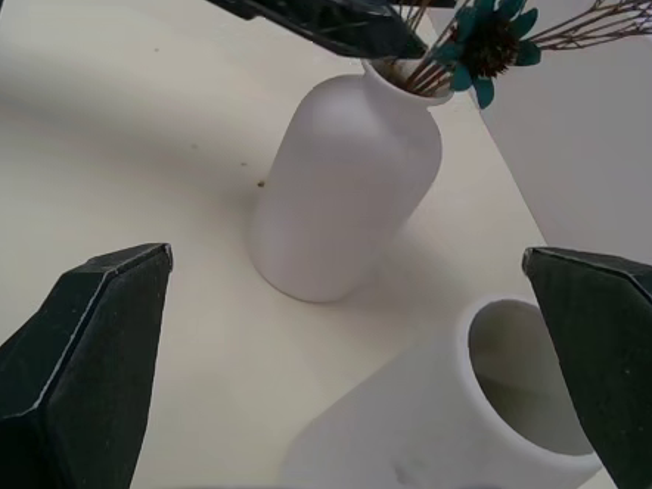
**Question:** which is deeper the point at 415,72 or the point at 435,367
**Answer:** the point at 415,72

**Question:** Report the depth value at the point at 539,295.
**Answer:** 103 millimetres

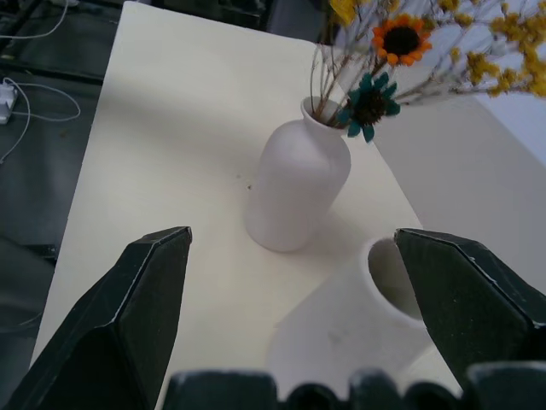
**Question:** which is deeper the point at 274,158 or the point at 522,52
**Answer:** the point at 274,158

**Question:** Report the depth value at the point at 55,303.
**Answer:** 246 millimetres

